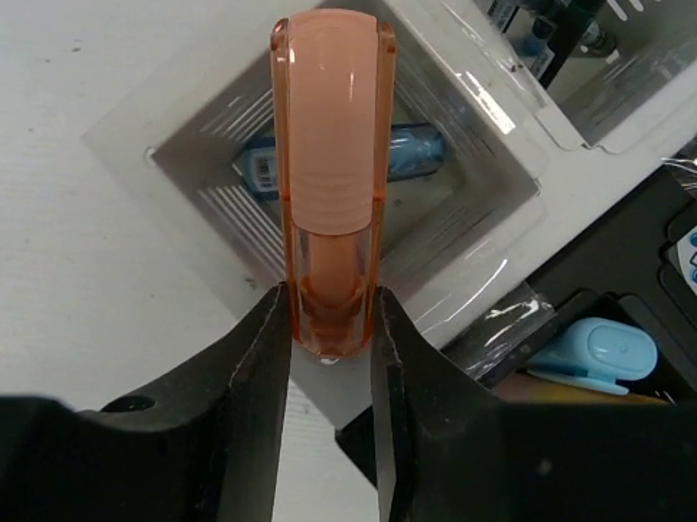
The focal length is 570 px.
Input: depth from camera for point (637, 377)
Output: Approximately 14.8 cm.
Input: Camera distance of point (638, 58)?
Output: Point (638, 58) sits about 20.7 cm away.
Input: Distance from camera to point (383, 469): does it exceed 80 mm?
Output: Yes.
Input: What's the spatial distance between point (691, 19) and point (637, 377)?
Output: Best guess: 12.5 cm.
